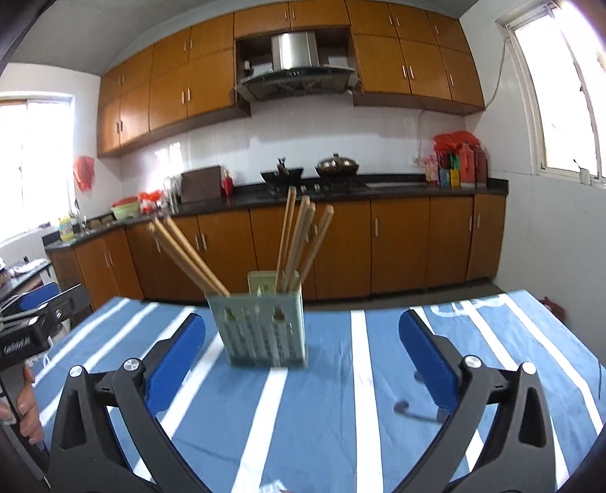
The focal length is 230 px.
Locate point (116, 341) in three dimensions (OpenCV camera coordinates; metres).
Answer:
(-0.427, 0.217, 0.373)

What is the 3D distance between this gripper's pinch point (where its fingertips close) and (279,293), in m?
0.169

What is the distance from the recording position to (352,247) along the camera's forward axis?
4.842ft

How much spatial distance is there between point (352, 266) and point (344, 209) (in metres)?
0.381

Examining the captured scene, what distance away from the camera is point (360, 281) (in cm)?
155.5

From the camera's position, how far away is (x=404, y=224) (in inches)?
55.35

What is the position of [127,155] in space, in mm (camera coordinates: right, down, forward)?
(-1957, -1015, 1918)

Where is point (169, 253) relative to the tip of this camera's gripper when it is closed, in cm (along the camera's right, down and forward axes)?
(-16.0, -2.8, 11.8)

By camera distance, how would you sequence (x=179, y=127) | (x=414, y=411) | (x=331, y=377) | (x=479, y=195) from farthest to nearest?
(x=179, y=127)
(x=479, y=195)
(x=331, y=377)
(x=414, y=411)

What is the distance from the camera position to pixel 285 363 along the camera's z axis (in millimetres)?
335

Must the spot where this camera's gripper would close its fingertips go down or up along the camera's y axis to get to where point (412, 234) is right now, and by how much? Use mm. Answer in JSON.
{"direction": "up", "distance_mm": 114}

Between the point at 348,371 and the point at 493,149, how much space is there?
205.6 cm

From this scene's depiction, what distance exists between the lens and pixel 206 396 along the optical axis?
0.277m

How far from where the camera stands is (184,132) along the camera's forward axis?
1826 millimetres

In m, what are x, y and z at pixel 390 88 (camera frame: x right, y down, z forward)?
(0.627, -1.129, 1.312)

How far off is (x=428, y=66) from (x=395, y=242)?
1437 millimetres

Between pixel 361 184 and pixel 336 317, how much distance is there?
1.505m

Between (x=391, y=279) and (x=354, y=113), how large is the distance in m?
1.377

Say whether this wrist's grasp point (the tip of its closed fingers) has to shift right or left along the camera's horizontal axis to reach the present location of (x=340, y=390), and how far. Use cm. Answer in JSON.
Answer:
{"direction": "right", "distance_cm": 5.3}

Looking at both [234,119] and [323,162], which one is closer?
[323,162]

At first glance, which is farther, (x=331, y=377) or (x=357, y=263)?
(x=357, y=263)

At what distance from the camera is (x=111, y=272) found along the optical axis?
1351 millimetres

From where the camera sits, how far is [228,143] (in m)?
1.854

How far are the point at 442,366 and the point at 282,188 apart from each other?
1669mm

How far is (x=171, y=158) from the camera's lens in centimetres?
191.6

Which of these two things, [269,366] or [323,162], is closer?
[269,366]

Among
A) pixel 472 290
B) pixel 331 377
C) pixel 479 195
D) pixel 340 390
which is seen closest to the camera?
pixel 340 390
